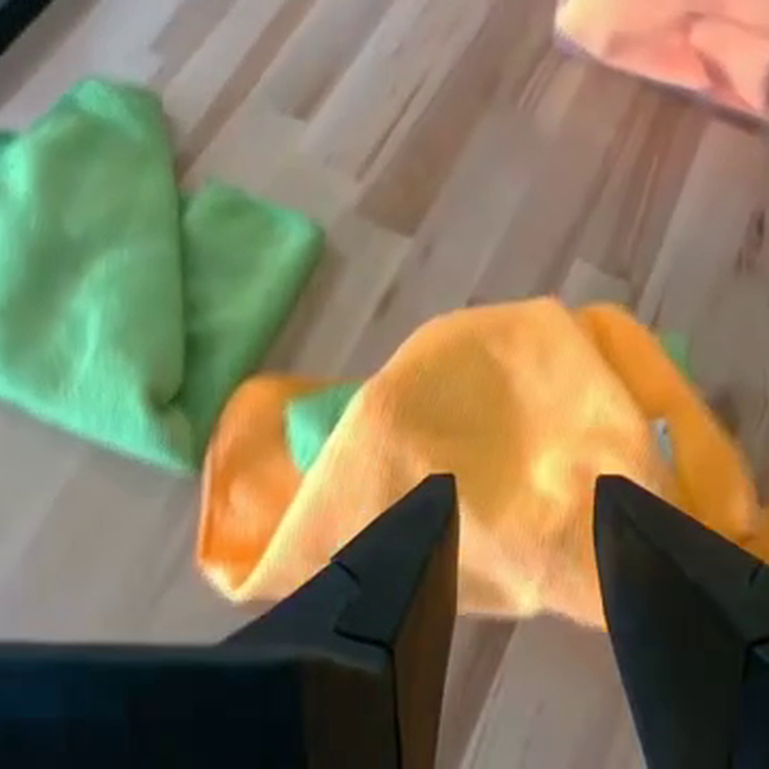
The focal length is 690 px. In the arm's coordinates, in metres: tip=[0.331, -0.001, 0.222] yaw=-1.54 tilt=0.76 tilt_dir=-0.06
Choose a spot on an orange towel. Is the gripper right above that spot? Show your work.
Orange towel: pixel (520, 398)
Going straight down, the gripper lands at: (449, 630)
Error right in the image ≈ 0.028 m
Error up in the image ≈ 0.096 m
Image right, in the arm's axes = (cos(yaw), sin(yaw)) = (cos(-1.54), sin(-1.54)) = (0.031, -1.000)
Image up, in the arm's axes = (-sin(yaw), cos(yaw)) = (1.000, 0.031)
Move = error right * image right + error up * image up = 0.028 * (0.031, -1.000) + 0.096 * (1.000, 0.031) = (0.097, -0.025) m
Goal = tip + move = (0.331, -0.001) + (0.097, -0.025) = (0.428, -0.026) m
Distance to move = sqrt(0.097^2 + (-0.025)^2) = 0.100 m
Lined up (within 0.02 m)? 0.100 >= 0.02, so no
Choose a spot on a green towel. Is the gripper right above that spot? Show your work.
Green towel: pixel (92, 291)
Going straight down, the gripper lands at: (449, 630)
Error right in the image ≈ -0.175 m
Error up in the image ≈ 0.149 m
Image right, in the arm's axes = (cos(yaw), sin(yaw)) = (cos(-1.54), sin(-1.54)) = (0.031, -1.000)
Image up, in the arm's axes = (-sin(yaw), cos(yaw)) = (1.000, 0.031)
Move = error right * image right + error up * image up = -0.175 * (0.031, -1.000) + 0.149 * (1.000, 0.031) = (0.144, 0.180) m
Goal = tip + move = (0.331, -0.001) + (0.144, 0.180) = (0.475, 0.179) m
Distance to move = sqrt(0.144^2 + 0.180^2) = 0.231 m
Lined up (within 0.02 m)? 0.231 >= 0.02, so no
